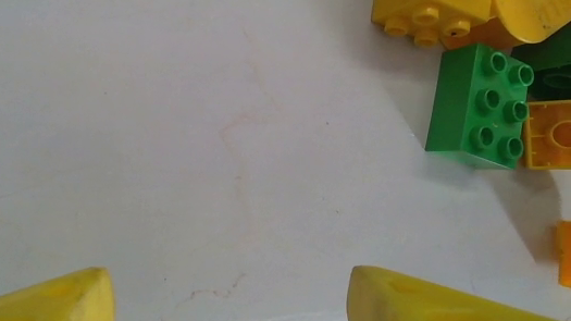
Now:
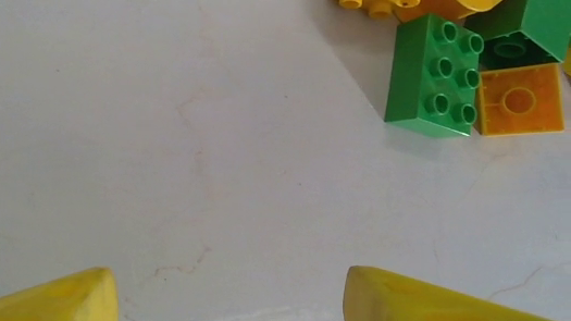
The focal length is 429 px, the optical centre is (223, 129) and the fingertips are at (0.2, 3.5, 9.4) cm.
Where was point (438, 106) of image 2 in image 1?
[483, 138]
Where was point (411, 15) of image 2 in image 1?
[458, 43]
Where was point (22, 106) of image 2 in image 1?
[70, 126]
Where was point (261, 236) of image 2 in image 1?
[297, 263]
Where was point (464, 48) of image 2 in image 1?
[513, 79]
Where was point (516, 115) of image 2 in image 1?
[564, 149]
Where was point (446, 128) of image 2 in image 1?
[490, 162]
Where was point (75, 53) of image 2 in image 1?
[123, 75]
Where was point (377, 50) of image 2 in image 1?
[421, 78]
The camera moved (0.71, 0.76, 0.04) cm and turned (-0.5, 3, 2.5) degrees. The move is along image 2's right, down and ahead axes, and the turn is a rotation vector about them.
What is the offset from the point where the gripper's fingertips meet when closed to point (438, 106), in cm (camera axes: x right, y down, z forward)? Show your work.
In image 1: (483, 138)
Lens distortion: small
Corrected for the turn = (483, 138) rotated by (0.5, -3, -2.5) degrees = (453, 124)
Shift in y = 124 - 106 = 18 px
Pixels from centre = 124 - 129 = -5 px
Depth = (focal length · move down - pixels from centre · move ahead) / shift = (429 · 0.76 - (-5) · 0.04) / 18 = (326.04 - (-0.2)) / 18 = 326.24 / 18 = 18.1 cm
Right of the camera = (x - centre x) · depth / focal length = (438 - 223) · 18.1 / 429 = 9.1 cm
Down from the camera = (y - centre y) · depth / focal length = (106 - 129) · 18.1 / 429 = -1.0 cm
Offset = (right, down, depth) - fingertips = (9.1, -1.0, 18.1) - (0.2, 3.5, 9.4) = (8.9, -4.5, 8.7) cm
Between the fingers? no
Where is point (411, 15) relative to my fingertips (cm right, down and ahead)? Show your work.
In image 1: (458, 43)
Lens distortion: small
Corrected for the turn = (458, 43) rotated by (0.5, -3, -2.5) degrees = (426, 32)
Shift in y = 32 - 15 = 17 px
Pixels from centre = 32 - 129 = -97 px
Depth = (focal length · move down - pixels from centre · move ahead) / shift = (429 · 0.76 - (-97) · 0.04) / 17 = (326.04 - (-3.88)) / 17 = 329.92 / 17 = 19.4 cm
Right of the camera = (x - centre x) · depth / focal length = (411 - 223) · 19.4 / 429 = 8.5 cm
Down from the camera = (y - centre y) · depth / focal length = (15 - 129) · 19.4 / 429 = -5.2 cm
Offset = (right, down, depth) - fingertips = (8.5, -5.2, 19.4) - (0.2, 3.5, 9.4) = (8.3, -8.7, 10.0) cm
Between the fingers? no
